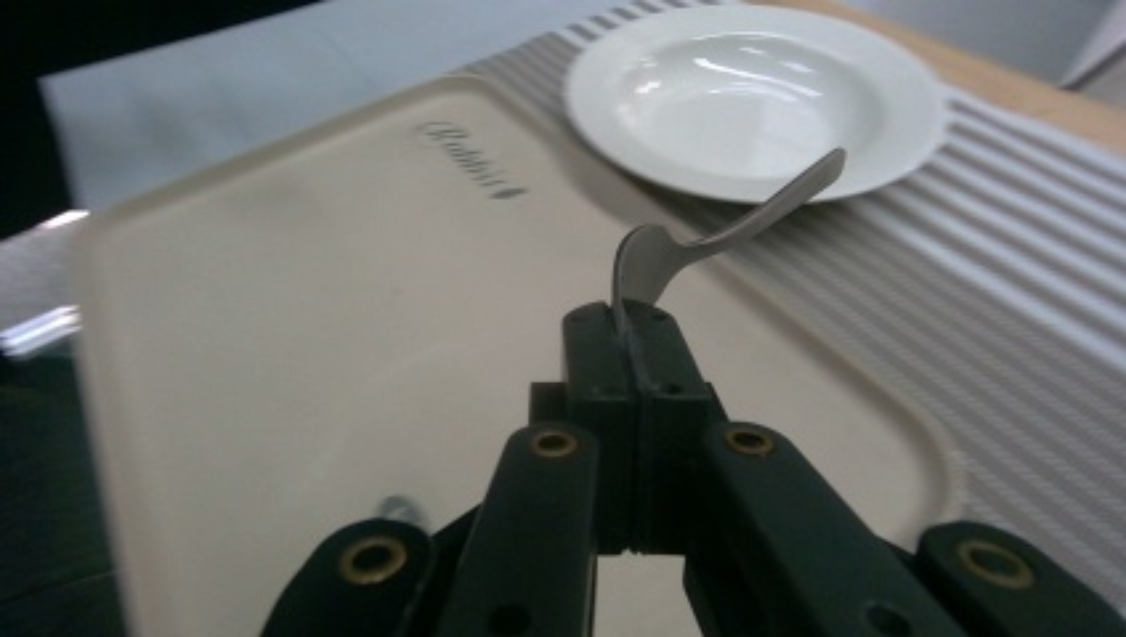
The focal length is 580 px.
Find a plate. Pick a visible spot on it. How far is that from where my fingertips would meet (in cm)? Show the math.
Where the fingertips would meet: at (607, 351), depth ≈ 11.2 cm
Plate: at (755, 91), depth ≈ 36.5 cm
Ahead = object depth - fingertip depth = 36.5 - 11.2 = 25.3 cm
Right of the fingertips ≈ 11.4 cm
Down from the fingertips ≈ -15.0 cm
Distance = sqrt(ahead^2 + right^2 + down^2) = sqrt(25.3^2 + 11.4^2 + (-15.0)^2) = 31.5 cm
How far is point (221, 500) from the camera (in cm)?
22.3
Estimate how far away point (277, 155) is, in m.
0.362
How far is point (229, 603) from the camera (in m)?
0.199
